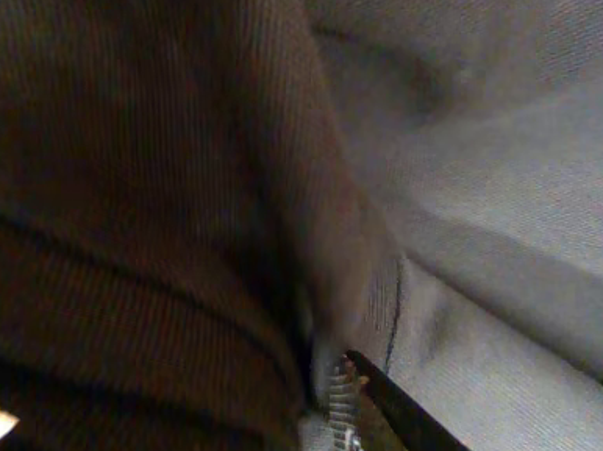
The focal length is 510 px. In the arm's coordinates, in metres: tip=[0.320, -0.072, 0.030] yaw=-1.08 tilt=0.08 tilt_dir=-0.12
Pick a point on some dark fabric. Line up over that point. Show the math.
Dark fabric: at (42, 175)
Going straight down, the gripper lands at: (227, 268)
Gap right in the image ≈ -0.030 m
Gap up in the image ≈ 0.039 m
Image right, in the arm's axes = (cos(yaw), sin(yaw)) = (cos(-1.08), sin(-1.08)) = (0.471, -0.882)
Image up, in the arm's axes = (-sin(yaw), cos(yaw)) = (0.882, 0.471)
Move = gap right * image right + gap up * image up = -0.030 * (0.471, -0.882) + 0.039 * (0.882, 0.471) = (0.020, 0.045) m
New position = tip + move = (0.320, -0.072) + (0.020, 0.045) = (0.340, -0.027) m
Length of the move = sqrt(0.020^2 + 0.045^2) = 0.049 m
Already lined up (within 0.02 m)? 0.049 >= 0.02, so no
